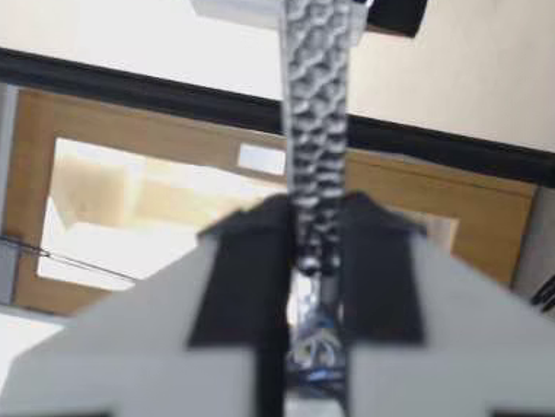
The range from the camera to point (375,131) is 68 cm.
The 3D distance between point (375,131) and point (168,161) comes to 342 cm.
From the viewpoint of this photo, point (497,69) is 71 cm away.
